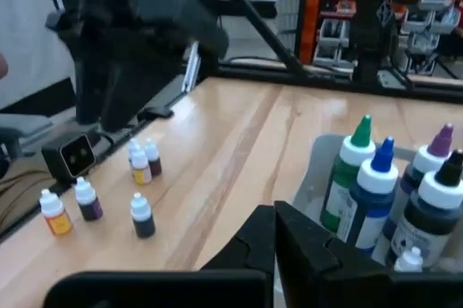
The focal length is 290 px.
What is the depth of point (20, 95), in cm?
200.1
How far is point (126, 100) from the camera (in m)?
0.216
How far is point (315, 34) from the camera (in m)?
2.319
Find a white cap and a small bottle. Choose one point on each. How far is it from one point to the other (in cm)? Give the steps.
White cap: pixel (141, 211), depth ≈ 26.6 cm
Small bottle: pixel (58, 220), depth ≈ 27.5 cm
Gap across the image ≈ 8.4 cm
Depth gap = 27.5 - 26.6 = 0.9 cm
Total distance = √(gap across the image² + depth gap²) = √(8.4² + 0.9²) = 8.4 cm
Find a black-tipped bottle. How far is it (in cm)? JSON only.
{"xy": [433, 210], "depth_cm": 20.6}
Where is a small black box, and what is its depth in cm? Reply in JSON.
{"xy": [68, 154], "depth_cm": 33.4}
